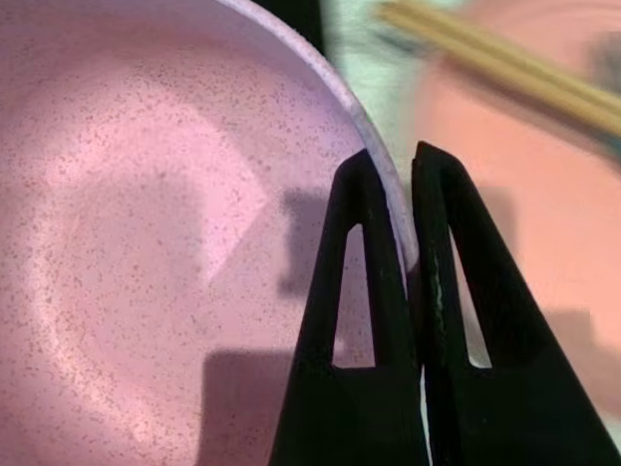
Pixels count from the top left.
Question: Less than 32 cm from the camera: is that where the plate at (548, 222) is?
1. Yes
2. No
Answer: 1.

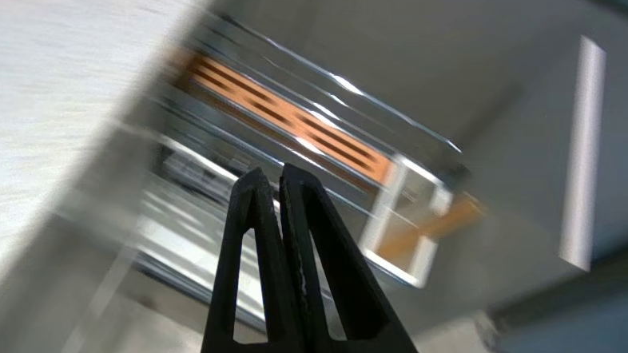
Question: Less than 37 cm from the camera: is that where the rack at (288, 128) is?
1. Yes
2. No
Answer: 2.

